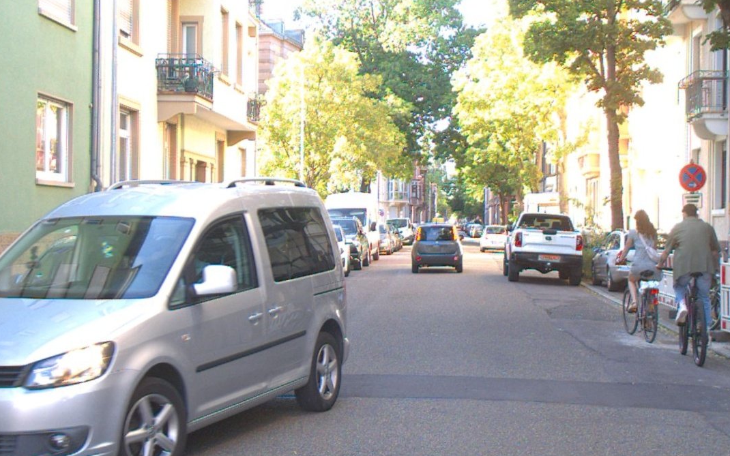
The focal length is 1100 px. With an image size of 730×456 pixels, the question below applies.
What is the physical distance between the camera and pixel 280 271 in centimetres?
817

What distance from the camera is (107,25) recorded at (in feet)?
78.2

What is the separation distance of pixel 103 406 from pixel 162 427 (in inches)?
19.4

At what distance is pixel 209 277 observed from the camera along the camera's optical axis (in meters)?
7.29

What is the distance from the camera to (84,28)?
2228 centimetres

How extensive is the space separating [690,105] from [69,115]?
18.1 metres

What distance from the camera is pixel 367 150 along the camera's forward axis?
5744 cm

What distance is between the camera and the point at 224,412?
7304mm

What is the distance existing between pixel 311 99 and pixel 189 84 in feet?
100

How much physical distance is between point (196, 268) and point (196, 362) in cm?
139

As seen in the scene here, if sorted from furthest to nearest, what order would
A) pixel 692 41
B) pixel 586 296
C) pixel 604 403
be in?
1. pixel 692 41
2. pixel 586 296
3. pixel 604 403

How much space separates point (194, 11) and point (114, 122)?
7.31m

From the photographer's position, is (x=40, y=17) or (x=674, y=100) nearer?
(x=40, y=17)

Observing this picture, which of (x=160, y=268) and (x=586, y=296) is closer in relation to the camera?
(x=160, y=268)

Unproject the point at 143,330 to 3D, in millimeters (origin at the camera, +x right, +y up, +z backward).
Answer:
(-1321, -582, -6520)

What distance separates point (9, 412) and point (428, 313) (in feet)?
43.3

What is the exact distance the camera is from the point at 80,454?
6.15 m

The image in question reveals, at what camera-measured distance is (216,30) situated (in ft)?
98.9

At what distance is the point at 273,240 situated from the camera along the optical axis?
8139mm

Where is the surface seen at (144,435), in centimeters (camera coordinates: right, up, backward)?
(-128, -115, -639)

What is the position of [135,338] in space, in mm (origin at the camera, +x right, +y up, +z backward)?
(-1349, -617, -6425)

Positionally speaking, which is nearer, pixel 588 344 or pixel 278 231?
pixel 278 231

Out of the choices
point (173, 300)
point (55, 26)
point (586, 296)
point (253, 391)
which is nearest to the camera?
point (173, 300)
